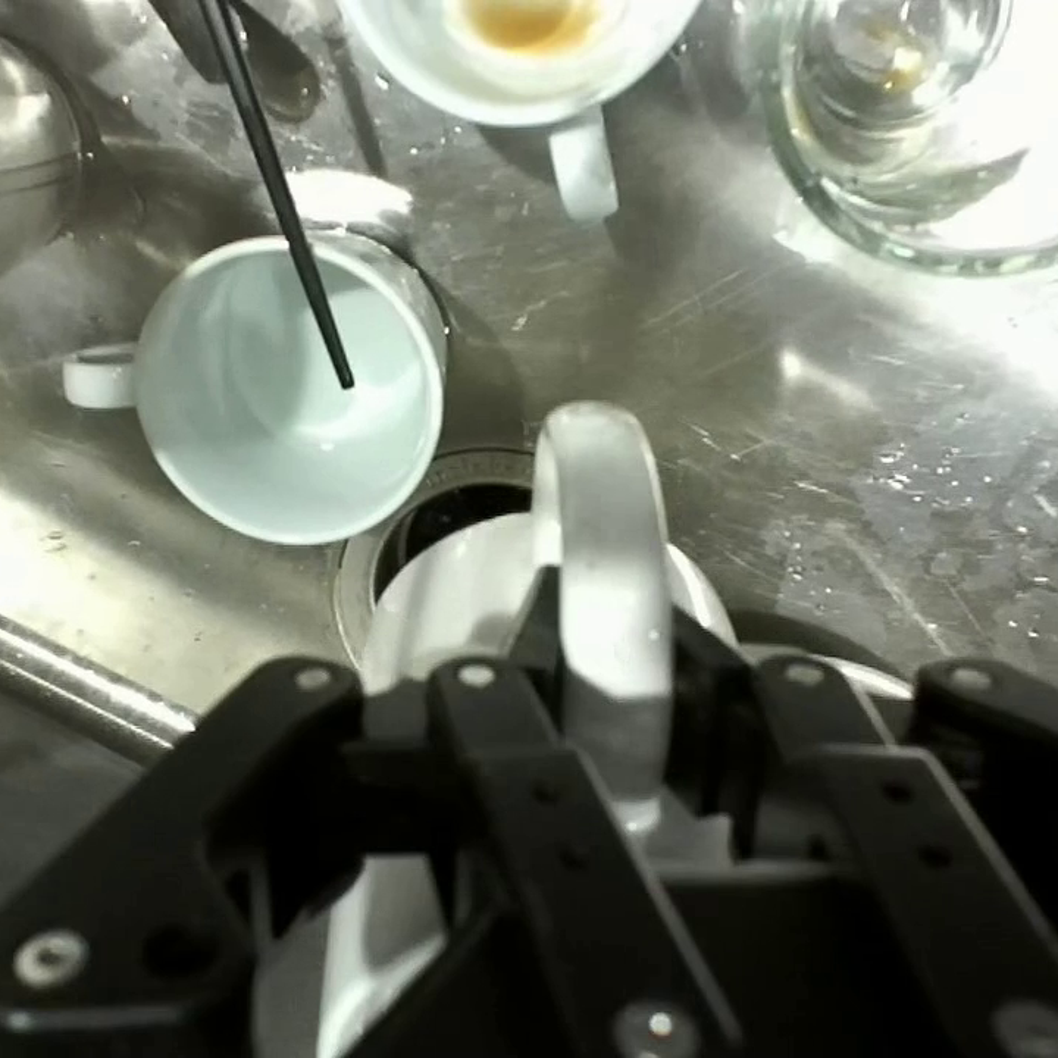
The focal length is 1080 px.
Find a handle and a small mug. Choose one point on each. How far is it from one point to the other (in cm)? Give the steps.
Handle: pixel (582, 152), depth ≈ 26.9 cm
Small mug: pixel (294, 453), depth ≈ 35.3 cm
Offset across the image ≈ 10.6 cm
Depth offset = 35.3 − 26.9 = 8.4 cm
Distance = √(offset across the image² + depth offset²) = √(10.6² + 8.4²) = 13.5 cm
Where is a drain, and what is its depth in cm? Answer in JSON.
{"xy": [478, 487], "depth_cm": 38.0}
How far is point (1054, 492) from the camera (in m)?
0.339
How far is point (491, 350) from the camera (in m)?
0.356
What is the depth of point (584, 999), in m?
0.071
